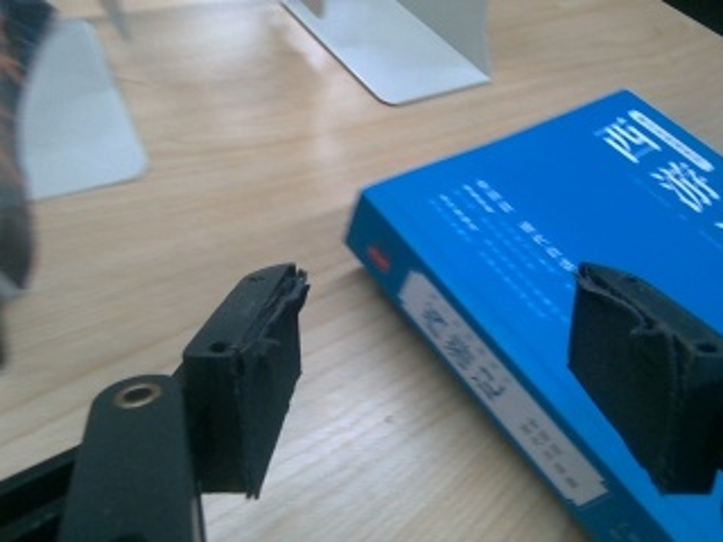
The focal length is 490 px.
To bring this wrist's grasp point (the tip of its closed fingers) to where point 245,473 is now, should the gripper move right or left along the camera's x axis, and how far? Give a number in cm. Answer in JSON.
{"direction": "left", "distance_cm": 3.3}

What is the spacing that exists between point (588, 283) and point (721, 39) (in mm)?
501

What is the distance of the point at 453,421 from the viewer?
0.173m

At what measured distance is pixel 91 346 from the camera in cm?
17.1

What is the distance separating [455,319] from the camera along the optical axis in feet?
0.507

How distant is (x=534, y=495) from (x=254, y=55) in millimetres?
274

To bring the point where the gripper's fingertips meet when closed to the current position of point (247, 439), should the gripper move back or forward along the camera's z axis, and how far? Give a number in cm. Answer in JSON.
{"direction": "back", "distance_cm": 4.0}

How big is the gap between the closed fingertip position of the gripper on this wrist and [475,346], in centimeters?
4.7

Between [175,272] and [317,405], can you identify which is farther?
[175,272]

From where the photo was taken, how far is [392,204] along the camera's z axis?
0.170 meters

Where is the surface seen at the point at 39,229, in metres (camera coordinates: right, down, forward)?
(-0.127, -0.016, 0.197)

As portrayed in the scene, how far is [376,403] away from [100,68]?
0.228 m

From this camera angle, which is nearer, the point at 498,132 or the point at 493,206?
the point at 493,206

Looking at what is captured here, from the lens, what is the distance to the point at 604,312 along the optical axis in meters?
0.085

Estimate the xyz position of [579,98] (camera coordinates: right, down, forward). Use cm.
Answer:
(14.9, -11.8, 32.6)

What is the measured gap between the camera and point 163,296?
0.613ft

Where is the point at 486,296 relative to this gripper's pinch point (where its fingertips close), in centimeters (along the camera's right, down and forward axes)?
(2.4, 0.2, 4.0)

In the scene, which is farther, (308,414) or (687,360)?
(308,414)

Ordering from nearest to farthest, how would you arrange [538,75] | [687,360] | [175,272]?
[687,360]
[175,272]
[538,75]

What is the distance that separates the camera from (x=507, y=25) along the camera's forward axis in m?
0.376

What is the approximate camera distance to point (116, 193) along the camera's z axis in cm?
21.4

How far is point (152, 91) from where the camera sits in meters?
0.260

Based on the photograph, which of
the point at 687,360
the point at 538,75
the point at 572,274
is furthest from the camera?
the point at 538,75

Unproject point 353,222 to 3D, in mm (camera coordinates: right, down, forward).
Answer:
(-3, -18, 181)

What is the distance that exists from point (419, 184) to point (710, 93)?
0.330m

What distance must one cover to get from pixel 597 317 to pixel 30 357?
17.3 centimetres

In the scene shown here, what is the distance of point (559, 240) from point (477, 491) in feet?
0.298
